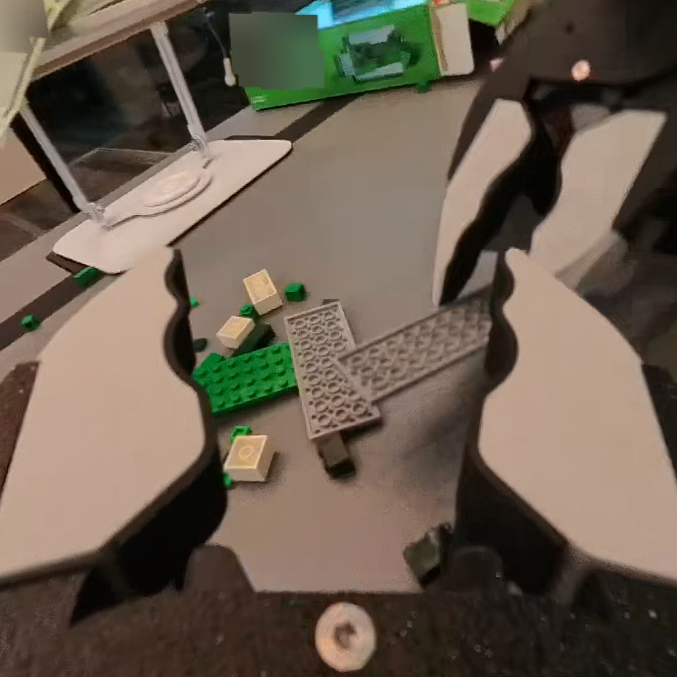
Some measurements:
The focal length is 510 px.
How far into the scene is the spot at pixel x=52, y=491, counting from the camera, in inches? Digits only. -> 2.7
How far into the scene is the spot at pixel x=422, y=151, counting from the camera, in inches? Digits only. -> 15.9
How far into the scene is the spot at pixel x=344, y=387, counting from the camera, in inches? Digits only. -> 9.4
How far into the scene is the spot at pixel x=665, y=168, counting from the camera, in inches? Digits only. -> 6.0
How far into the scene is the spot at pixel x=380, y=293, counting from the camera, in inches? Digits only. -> 11.4
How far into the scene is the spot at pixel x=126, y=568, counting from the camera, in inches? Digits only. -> 2.6
